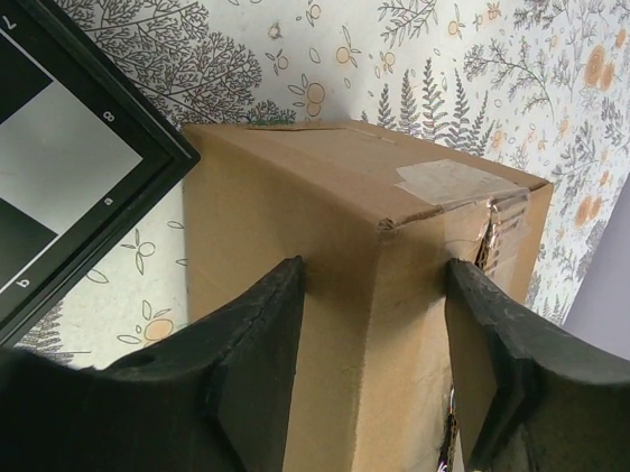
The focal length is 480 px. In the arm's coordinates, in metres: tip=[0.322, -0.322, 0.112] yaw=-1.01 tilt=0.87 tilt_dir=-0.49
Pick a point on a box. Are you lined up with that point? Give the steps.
Box: at (346, 194)
Going straight down, the gripper lands at: (379, 268)
Offset right in the picture ≈ -0.008 m
Offset up in the picture ≈ 0.027 m
Picture right, in the arm's axes = (cos(yaw), sin(yaw)) = (cos(-1.01), sin(-1.01)) = (0.532, -0.847)
Picture up, in the arm's axes = (-sin(yaw), cos(yaw)) = (0.847, 0.532)
Move = offset right * picture right + offset up * picture up = -0.008 * (0.532, -0.847) + 0.027 * (0.847, 0.532) = (0.019, 0.021) m
Goal = tip + move = (0.322, -0.322) + (0.019, 0.021) = (0.341, -0.301) m
Length of the move = sqrt(0.019^2 + 0.021^2) = 0.028 m
Lined up (within 0.02 m)? 0.028 >= 0.02, so no
